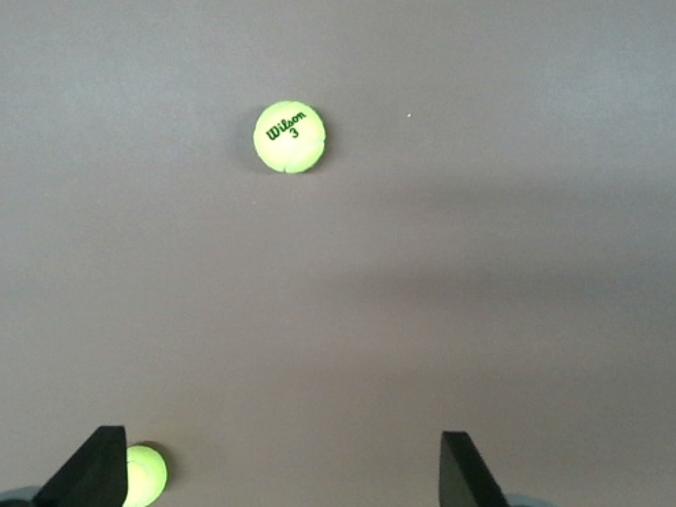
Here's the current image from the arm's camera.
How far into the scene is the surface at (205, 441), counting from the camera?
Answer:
62 centimetres
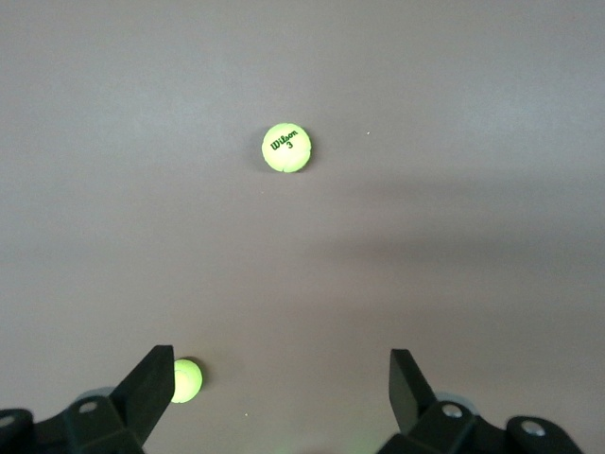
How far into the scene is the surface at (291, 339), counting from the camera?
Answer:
62 centimetres
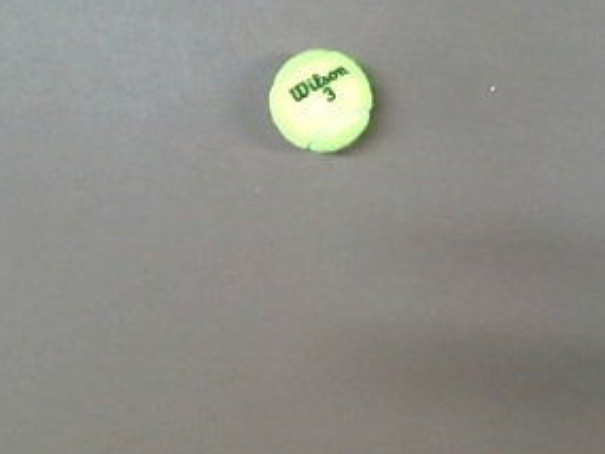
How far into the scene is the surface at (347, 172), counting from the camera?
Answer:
60 centimetres
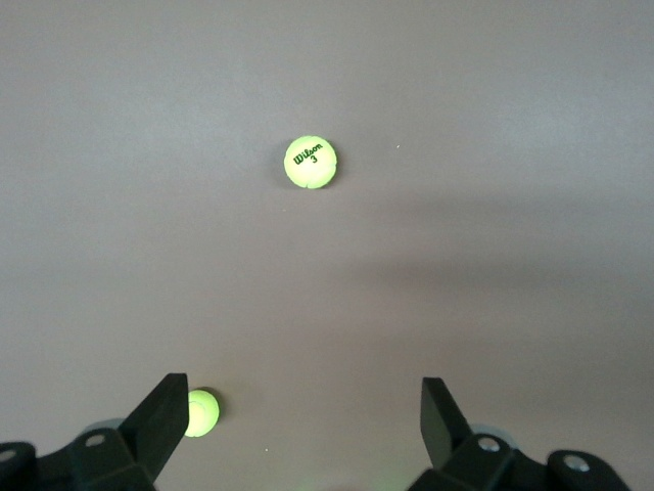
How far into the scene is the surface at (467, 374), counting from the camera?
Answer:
62 centimetres
